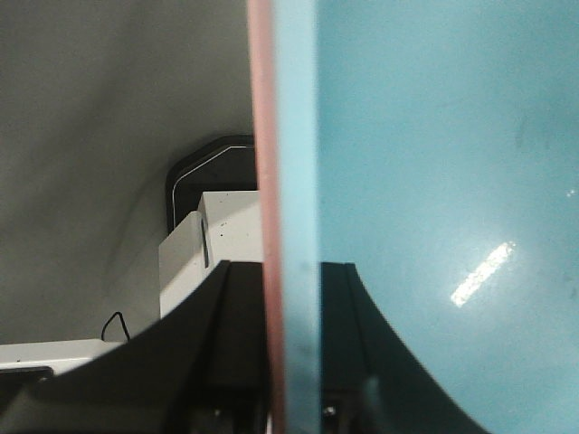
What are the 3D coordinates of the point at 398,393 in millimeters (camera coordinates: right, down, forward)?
(18, 30, 69)

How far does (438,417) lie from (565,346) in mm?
174

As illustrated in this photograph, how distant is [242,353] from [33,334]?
1.353m

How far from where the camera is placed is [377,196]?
178mm

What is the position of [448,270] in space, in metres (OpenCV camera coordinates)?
(0.071, 0.031, 0.188)

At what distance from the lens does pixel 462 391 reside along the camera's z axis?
0.196 meters

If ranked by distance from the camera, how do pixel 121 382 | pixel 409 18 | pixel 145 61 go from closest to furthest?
pixel 121 382
pixel 409 18
pixel 145 61

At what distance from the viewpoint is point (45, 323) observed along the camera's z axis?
1178 mm

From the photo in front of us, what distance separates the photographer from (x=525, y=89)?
0.177 metres

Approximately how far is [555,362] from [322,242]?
11.9 cm

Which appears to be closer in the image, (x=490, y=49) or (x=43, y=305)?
(x=490, y=49)

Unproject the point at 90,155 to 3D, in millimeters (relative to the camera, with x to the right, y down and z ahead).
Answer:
(-401, -89, 948)

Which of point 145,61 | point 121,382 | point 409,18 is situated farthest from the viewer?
point 145,61

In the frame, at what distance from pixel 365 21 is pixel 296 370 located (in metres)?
0.128

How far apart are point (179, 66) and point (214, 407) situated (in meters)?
0.939

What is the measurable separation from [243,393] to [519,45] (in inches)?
6.48

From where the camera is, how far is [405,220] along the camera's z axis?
181 millimetres

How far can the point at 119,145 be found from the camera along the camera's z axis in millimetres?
952

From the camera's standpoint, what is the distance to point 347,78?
0.164 meters

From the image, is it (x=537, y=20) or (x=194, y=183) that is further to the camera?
(x=194, y=183)

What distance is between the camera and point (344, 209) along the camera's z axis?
0.583 feet

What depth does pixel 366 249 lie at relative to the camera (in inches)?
7.15

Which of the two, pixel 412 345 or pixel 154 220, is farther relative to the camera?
pixel 154 220
